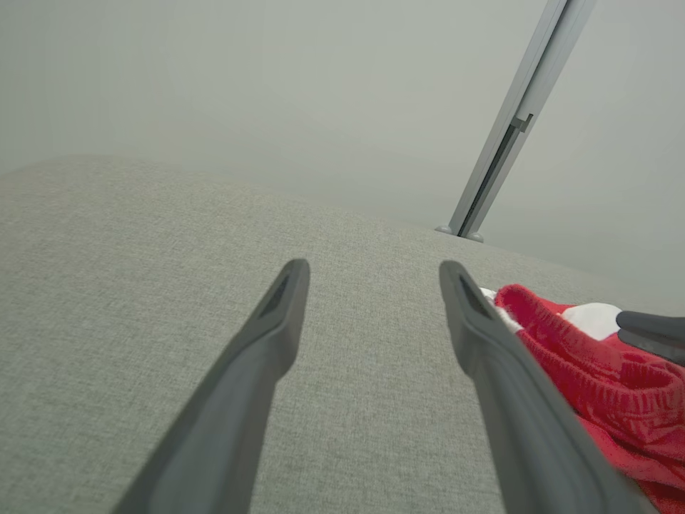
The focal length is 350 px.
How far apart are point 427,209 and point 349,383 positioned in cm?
55.9

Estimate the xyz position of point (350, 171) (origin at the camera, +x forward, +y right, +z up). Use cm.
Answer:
(69.0, 1.8, 16.8)

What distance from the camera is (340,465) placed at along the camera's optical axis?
181 millimetres

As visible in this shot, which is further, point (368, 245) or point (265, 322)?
point (368, 245)

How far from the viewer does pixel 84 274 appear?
25.4 cm

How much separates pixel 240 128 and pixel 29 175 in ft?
1.188

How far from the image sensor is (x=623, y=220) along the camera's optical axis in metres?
0.684

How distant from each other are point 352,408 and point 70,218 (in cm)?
27.6

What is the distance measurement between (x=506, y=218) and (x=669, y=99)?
361 mm

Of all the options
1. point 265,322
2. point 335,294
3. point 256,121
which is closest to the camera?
point 265,322

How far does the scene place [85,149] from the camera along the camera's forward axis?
72.6cm

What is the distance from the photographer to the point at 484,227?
2.417ft

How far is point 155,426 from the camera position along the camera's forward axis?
18.2 cm

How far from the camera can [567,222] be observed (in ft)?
2.305

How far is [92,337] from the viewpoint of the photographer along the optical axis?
0.216 meters

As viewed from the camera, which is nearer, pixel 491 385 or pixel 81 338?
pixel 491 385

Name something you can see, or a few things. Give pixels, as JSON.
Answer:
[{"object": "garment", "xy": [645, 414]}]

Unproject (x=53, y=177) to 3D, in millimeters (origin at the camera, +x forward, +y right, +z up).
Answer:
(368, -283, 78)
